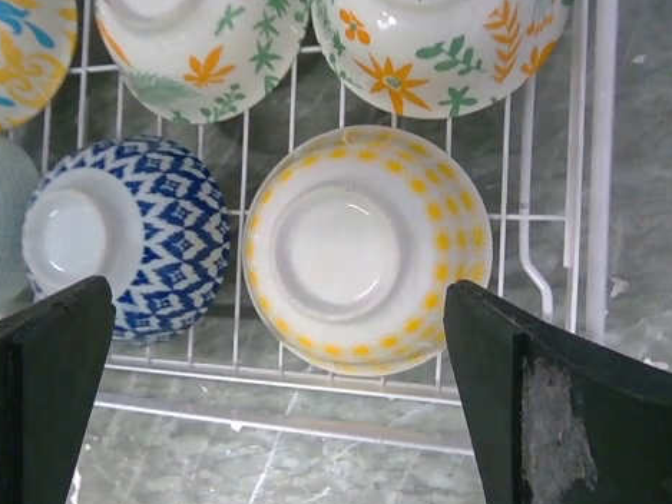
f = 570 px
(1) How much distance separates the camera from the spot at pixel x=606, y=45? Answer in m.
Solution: 0.159
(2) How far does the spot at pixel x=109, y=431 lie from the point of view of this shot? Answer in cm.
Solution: 36.9
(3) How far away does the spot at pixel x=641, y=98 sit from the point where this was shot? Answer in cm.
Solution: 28.8
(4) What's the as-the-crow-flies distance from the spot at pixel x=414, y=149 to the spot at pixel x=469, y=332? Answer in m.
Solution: 0.126
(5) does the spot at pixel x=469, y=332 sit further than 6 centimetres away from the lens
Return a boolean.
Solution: true
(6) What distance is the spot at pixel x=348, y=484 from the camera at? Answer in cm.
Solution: 33.0
